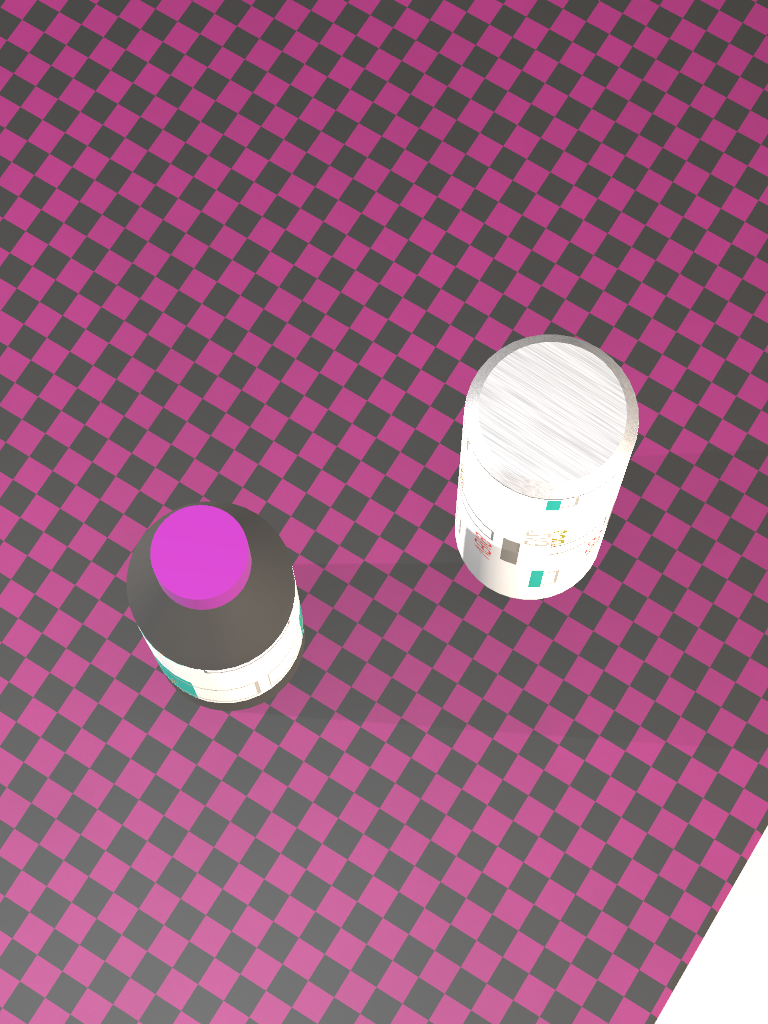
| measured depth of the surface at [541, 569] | 0.705 m |
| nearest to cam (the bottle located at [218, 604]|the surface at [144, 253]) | the bottle located at [218, 604] |
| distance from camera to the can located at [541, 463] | 0.625 m |
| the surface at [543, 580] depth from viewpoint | 0.720 m |
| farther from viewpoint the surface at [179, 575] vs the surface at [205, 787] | the surface at [205, 787] |
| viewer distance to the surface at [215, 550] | 0.636 m |
